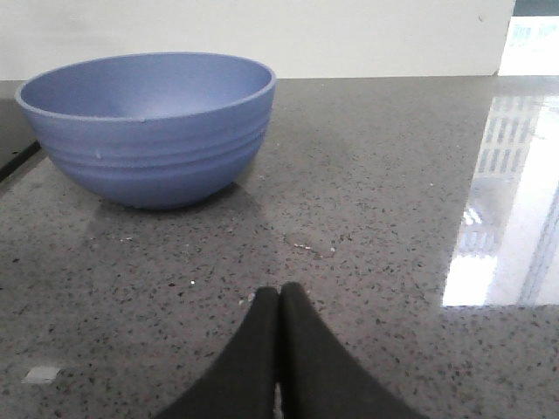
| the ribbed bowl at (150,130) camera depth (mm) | 193 |
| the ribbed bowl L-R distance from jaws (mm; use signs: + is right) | -59 |
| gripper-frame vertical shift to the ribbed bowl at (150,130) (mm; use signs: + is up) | 33 |
